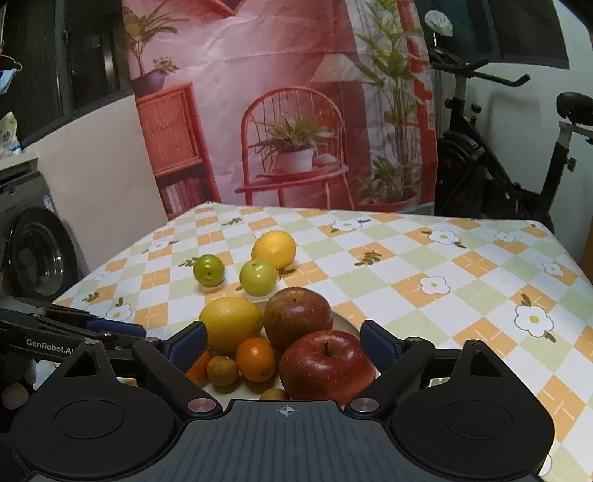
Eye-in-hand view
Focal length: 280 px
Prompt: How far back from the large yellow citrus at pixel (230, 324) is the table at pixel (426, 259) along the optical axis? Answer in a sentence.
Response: The gap is 114 mm.

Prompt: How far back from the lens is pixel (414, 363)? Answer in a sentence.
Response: Its depth is about 73 mm.

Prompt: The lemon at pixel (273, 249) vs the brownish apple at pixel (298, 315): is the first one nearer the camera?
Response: Nope

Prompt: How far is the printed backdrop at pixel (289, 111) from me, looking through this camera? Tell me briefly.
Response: Estimated at 906 mm.

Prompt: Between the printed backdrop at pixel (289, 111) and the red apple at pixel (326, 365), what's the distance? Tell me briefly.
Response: Around 956 mm, point to point.

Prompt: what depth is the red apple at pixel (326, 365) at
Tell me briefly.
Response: 168 mm.

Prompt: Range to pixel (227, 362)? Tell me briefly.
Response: 227 mm from the camera.

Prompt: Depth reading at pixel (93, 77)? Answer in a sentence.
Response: It's roughly 978 mm from the lens.

